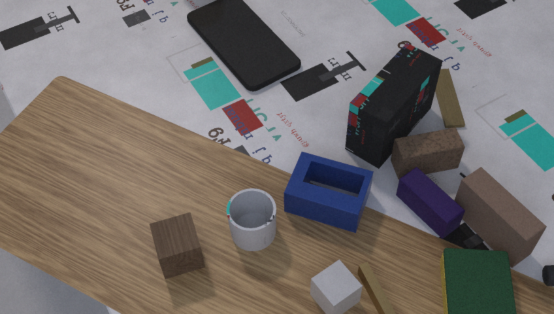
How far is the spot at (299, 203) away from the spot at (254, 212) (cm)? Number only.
4.8

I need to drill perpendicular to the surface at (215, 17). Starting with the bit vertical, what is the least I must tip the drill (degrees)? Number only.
0

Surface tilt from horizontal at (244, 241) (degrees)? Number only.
88

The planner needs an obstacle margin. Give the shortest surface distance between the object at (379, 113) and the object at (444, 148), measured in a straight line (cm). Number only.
0.3

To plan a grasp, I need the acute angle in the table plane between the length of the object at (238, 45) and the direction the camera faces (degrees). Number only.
32

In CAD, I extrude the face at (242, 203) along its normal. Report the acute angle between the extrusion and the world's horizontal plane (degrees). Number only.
2

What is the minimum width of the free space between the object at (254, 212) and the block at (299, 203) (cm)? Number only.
1.5

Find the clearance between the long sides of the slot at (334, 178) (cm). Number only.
2.6

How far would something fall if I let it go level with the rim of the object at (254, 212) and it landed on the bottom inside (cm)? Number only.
3.7

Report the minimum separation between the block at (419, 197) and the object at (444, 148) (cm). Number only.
0.8

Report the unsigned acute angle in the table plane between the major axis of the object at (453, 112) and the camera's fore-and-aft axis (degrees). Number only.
2

